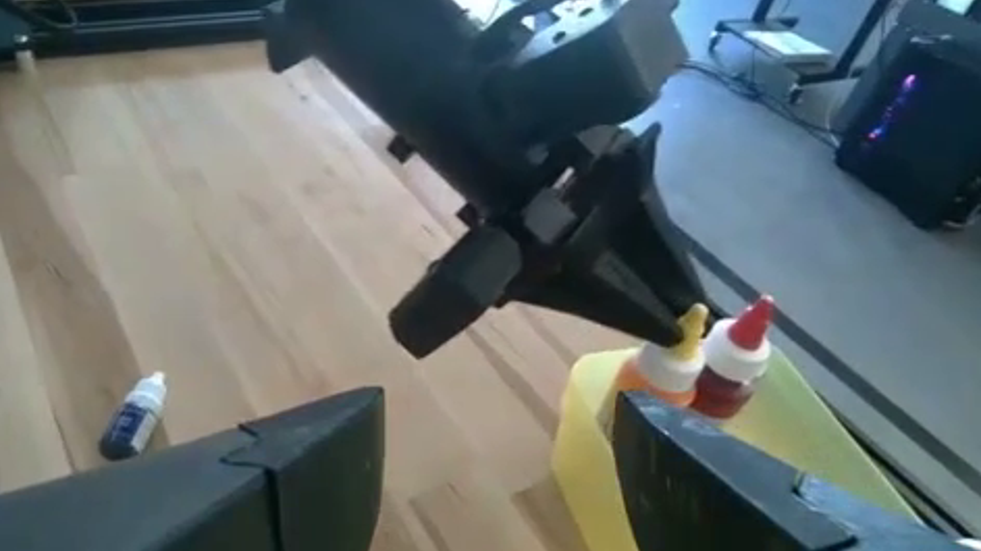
> Need depth of the yellow cap seen at (693,321) from the camera. [centimetres] Answer in a sentence.
In this image, the depth of the yellow cap seen at (693,321) is roughly 28.5 cm.
> What is the lateral distance, with direction, from the gripper tips to the yellow cap seen at (693,321), in centimetres? Answer in a sentence.
The left/right displacement of the yellow cap seen at (693,321) relative to the tool tip is 9.3 cm to the right.
> Distance from the end of the fingers to the red-capped bottle seen at (738,333), please. [centimetres] Answer in a sentence.
The red-capped bottle seen at (738,333) lies roughly 23.0 cm from the fingertips.
